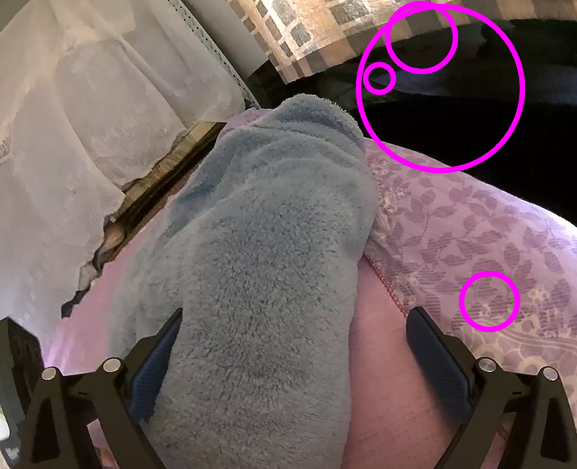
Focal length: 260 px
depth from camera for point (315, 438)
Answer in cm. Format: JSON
{"result_cm": 6.6}
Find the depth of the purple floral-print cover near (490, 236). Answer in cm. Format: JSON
{"result_cm": 10.3}
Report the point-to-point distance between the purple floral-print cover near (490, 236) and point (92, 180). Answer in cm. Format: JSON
{"result_cm": 80.6}
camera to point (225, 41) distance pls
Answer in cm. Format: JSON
{"result_cm": 63.3}
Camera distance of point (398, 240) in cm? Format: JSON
{"result_cm": 14.8}
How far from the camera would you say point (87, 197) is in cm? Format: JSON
{"result_cm": 58.3}
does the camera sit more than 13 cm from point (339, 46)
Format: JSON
{"result": true}
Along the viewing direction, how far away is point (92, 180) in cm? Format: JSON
{"result_cm": 56.5}
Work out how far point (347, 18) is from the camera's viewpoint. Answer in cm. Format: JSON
{"result_cm": 23.3}
